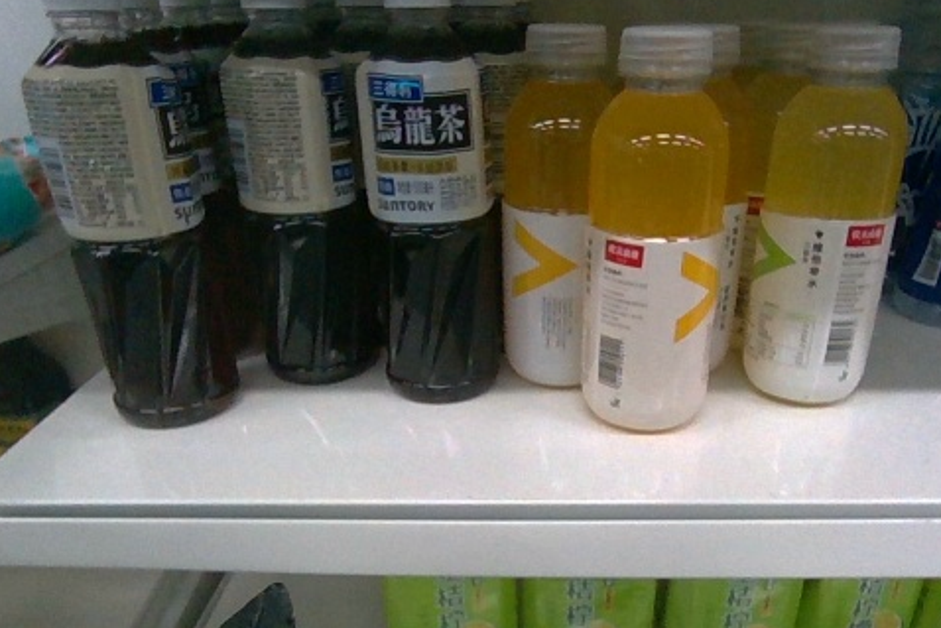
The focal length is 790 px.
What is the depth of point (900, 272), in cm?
54.6
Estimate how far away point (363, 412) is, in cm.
42.3
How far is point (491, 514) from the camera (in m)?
0.353
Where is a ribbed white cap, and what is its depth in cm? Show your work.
Pixel: (652, 50)
Edge pixels: (621, 52), (711, 52)
Size in the image = 711 - 621 = 90 px
Actual size ≈ 3.8 cm
Depth = focal length × actual size / size in the image = 790 × 3.8 / 90 = 33.4 cm
